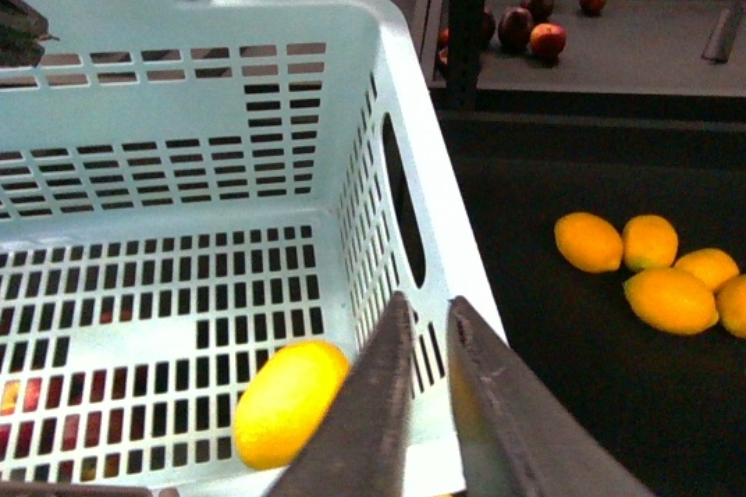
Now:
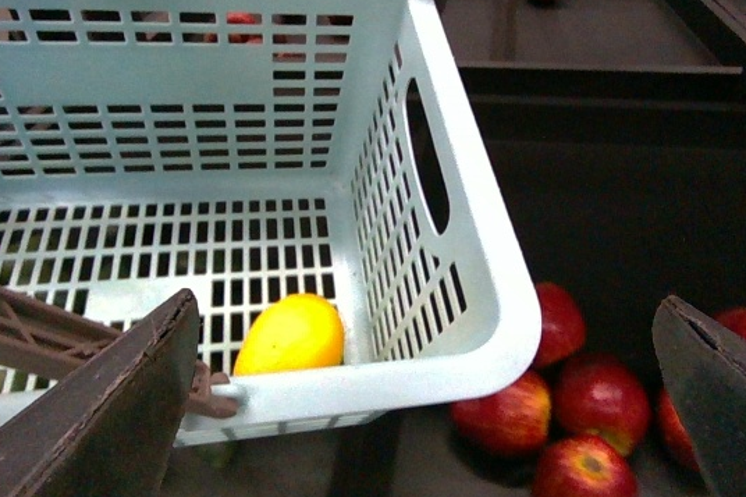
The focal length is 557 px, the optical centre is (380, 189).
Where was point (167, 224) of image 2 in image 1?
[149, 262]
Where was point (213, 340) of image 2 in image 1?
[199, 385]
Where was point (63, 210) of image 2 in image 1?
[42, 253]
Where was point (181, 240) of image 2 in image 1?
[164, 278]
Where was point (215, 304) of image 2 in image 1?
[199, 345]
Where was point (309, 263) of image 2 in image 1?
[296, 296]
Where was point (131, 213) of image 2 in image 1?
[111, 252]
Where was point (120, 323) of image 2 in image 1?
[103, 372]
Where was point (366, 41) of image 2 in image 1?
[341, 67]
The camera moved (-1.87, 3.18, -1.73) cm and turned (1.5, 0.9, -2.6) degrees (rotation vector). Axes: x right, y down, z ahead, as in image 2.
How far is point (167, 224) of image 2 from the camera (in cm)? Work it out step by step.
In image 1: (149, 262)
Lens distortion: small
With the camera's turn undone = (149, 262) rotated by (-1.5, -0.9, 2.6) degrees = (134, 267)
Disparity in y = 267 - 224 = 43 px
Pixels from centre = 267 - 189 = 78 px
Depth = (focal length × move down - pixels from centre × move ahead) / disparity = (557 × 3.18 - 78 × (-1.73)) / 43 = (1771.26 - (-134.94)) / 43 = 1906.2 / 43 = 44.3 cm
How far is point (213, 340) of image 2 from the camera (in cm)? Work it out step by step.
In image 1: (199, 385)
Lens distortion: small
With the camera's turn undone = (199, 385) rotated by (-1.5, -0.9, 2.6) degrees = (178, 394)
Disparity in y = 394 - 340 = 54 px
Pixels from centre = 394 - 189 = 205 px
Depth = (focal length × move down - pixels from centre × move ahead) / disparity = (557 × 3.18 - 205 × (-1.73)) / 54 = (1771.26 - (-354.65)) / 54 = 2125.91 / 54 = 39.4 cm
